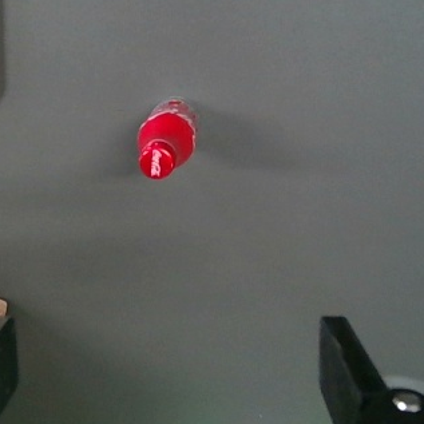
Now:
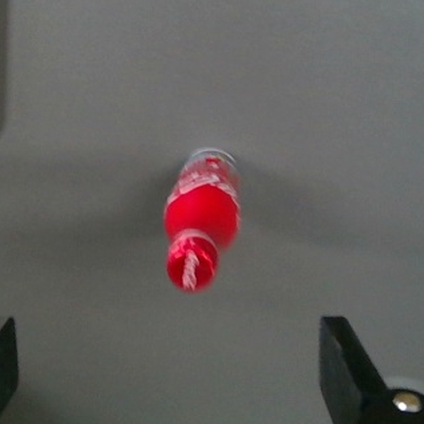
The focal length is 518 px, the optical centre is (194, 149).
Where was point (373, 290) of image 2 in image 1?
[313, 204]
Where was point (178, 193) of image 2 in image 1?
[147, 122]
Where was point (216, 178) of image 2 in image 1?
[175, 110]
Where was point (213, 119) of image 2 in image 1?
[174, 73]
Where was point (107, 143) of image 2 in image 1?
[90, 98]
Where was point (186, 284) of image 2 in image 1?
[153, 173]
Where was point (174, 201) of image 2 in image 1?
[144, 126]
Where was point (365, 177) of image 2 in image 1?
[298, 111]
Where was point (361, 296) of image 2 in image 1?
[304, 209]
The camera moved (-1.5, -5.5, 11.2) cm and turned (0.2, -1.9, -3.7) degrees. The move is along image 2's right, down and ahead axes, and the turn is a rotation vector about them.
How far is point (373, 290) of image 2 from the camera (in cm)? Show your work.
Match in image 1: (313, 204)
Lens distortion: small
With the camera's turn undone = (313, 204) rotated by (-0.2, 1.9, 3.7) degrees = (327, 214)
Shift in y = 214 - 290 = -76 px
Pixels from centre = 214 - 149 = 65 px
Depth = (focal length × move down - pixels from centre × move ahead) / shift = (518 × (-5.5) - 65 × 11.2) / (-76) = (-2849 - 728) / (-76) = -3577 / (-76) = 47.1 cm
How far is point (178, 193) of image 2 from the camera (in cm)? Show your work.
Match in image 1: (147, 122)
Lens distortion: small
With the camera's turn undone = (147, 122) rotated by (-0.2, 1.9, 3.7) degrees = (166, 121)
Shift in y = 121 - 193 = -72 px
Pixels from centre = 121 - 149 = -28 px
Depth = (focal length × move down - pixels from centre × move ahead) / shift = (518 × (-5.5) - (-28) × 11.2) / (-72) = (-2849 - (-313.6)) / (-72) = -2535.4 / (-72) = 35.2 cm
